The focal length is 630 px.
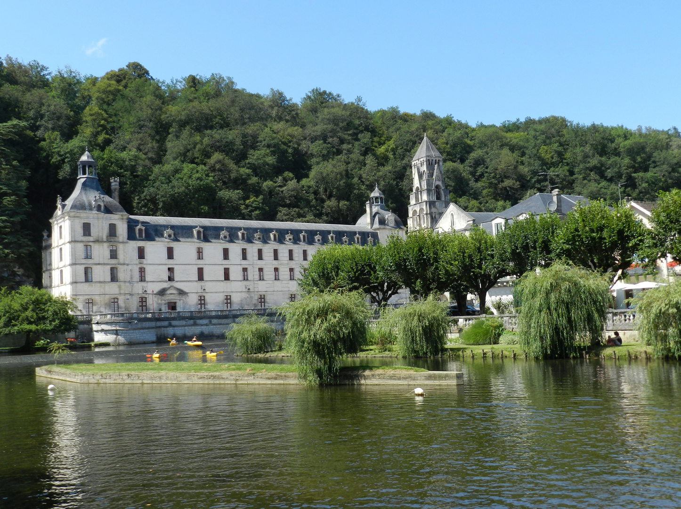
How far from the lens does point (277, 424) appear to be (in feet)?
59.6

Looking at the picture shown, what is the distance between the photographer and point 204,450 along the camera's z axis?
619 inches

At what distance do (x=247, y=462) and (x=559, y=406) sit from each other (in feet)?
32.4

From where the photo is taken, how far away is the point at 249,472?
537 inches

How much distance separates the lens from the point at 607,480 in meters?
12.1

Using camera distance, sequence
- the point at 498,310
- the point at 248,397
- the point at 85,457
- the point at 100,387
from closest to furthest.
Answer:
the point at 85,457
the point at 248,397
the point at 100,387
the point at 498,310

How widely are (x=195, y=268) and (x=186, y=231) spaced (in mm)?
4652

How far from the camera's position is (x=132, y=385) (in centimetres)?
2873

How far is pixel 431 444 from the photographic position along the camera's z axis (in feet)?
49.9

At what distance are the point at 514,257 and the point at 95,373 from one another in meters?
29.4

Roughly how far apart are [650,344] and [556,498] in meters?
20.3

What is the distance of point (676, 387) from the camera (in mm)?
21281

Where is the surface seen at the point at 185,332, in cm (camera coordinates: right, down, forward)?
(-1544, 771, 6319)

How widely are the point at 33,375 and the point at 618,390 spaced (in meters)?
30.2

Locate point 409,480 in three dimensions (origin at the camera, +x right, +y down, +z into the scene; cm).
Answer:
(138, 449, 1264)

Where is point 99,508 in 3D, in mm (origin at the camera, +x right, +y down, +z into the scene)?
(-4470, 4706, 11781)

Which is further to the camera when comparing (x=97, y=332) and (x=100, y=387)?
(x=97, y=332)

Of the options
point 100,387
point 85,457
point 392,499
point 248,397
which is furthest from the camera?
point 100,387

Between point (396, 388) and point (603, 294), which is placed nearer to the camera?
point (396, 388)

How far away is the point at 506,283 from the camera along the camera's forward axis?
6600 cm

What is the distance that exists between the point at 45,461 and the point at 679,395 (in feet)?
59.9

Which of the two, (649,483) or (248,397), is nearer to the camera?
(649,483)

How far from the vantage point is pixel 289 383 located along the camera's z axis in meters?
26.4
